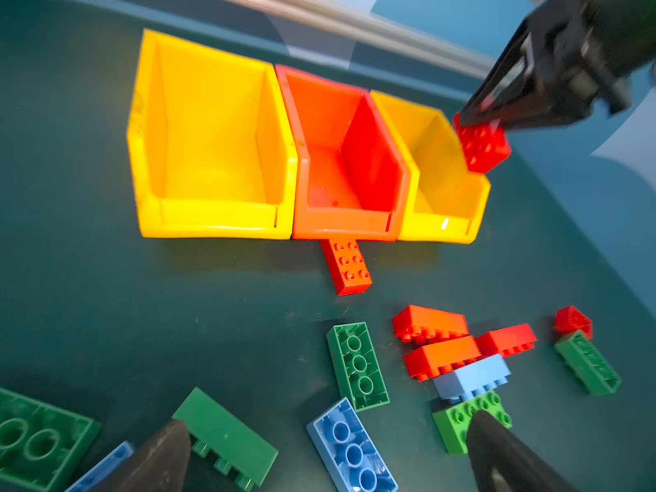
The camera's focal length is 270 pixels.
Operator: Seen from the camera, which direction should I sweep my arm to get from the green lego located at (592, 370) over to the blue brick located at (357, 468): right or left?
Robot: Left
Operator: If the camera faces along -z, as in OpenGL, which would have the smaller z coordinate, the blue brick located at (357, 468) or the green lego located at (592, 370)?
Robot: The green lego
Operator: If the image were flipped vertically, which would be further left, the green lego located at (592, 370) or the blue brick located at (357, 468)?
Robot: The blue brick
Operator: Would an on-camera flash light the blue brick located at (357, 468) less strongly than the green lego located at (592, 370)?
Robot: No
